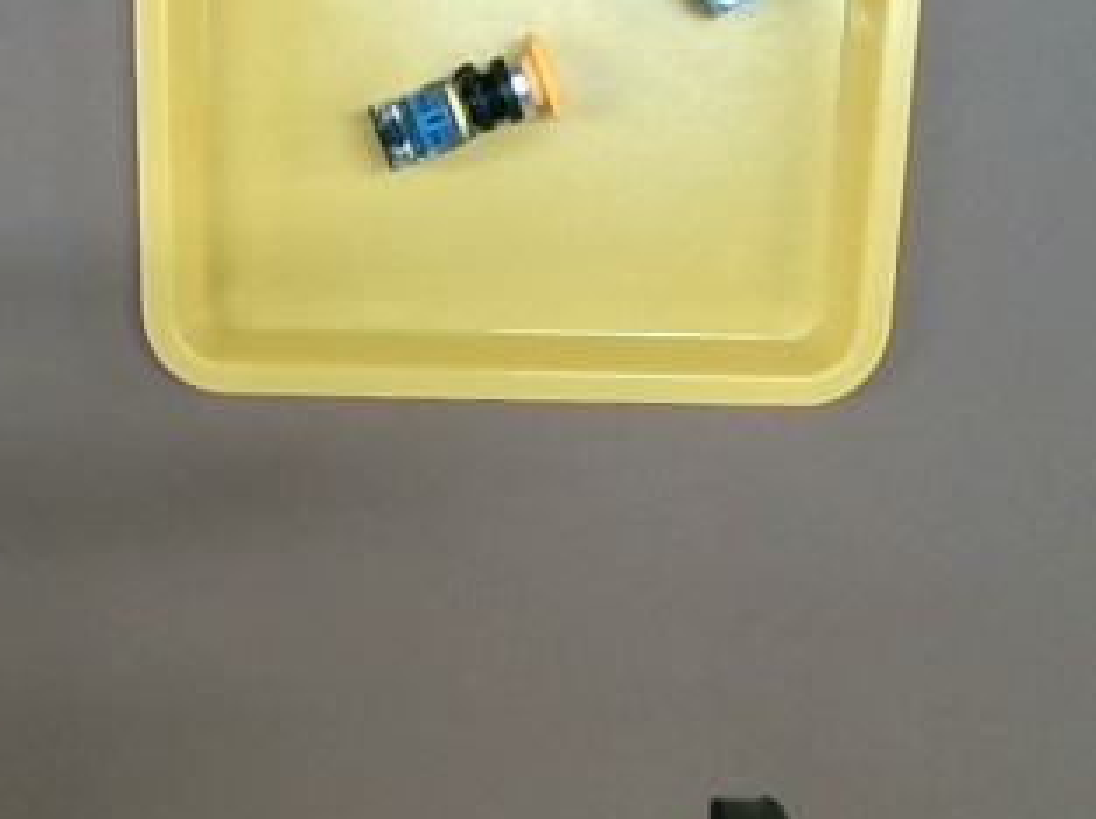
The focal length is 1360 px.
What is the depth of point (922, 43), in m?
0.59
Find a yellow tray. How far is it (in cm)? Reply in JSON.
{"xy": [684, 239], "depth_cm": 61.8}
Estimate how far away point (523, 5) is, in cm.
60.0
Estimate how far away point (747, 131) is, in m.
0.61
